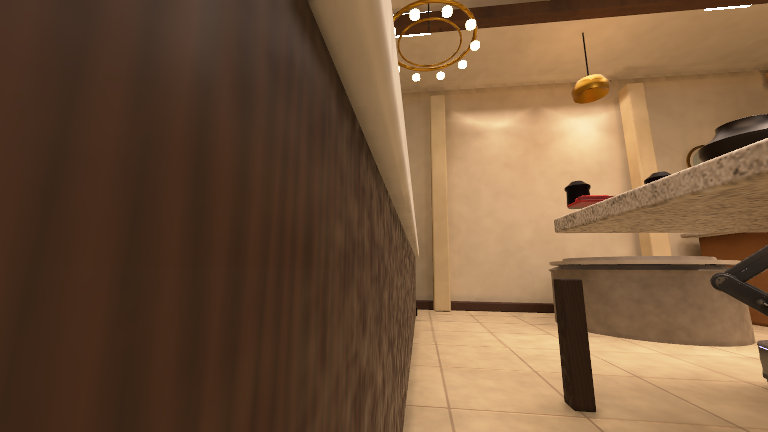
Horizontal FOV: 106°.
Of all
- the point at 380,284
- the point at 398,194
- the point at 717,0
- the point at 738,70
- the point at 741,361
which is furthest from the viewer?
the point at 738,70

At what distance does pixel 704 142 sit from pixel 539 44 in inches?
128.81

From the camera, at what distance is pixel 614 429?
120.2 cm

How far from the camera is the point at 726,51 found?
4.504 m

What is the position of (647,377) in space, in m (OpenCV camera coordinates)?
(1.624, 0.995, 1.802)

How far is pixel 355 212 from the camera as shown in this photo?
34.8cm

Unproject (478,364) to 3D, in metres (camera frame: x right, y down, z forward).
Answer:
(0.651, 1.023, 2.015)

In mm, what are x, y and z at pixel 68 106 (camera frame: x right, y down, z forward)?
(-69, -24, 64)

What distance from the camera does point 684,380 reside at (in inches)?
69.23

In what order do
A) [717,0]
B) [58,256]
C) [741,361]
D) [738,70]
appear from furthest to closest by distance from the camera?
1. [738,70]
2. [717,0]
3. [741,361]
4. [58,256]

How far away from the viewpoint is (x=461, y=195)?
515.9 cm

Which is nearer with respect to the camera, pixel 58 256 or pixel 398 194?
pixel 58 256

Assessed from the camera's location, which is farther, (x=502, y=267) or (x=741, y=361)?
(x=502, y=267)

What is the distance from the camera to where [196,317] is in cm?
10.0

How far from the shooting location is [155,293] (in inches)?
3.34

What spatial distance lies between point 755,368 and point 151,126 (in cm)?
340.2

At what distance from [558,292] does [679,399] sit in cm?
82.9

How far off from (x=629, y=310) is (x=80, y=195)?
3.843 meters

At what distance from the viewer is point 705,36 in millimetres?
4224

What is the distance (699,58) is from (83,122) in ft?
23.937

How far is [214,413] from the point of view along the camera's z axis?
10.8cm

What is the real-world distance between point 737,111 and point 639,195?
6546 mm
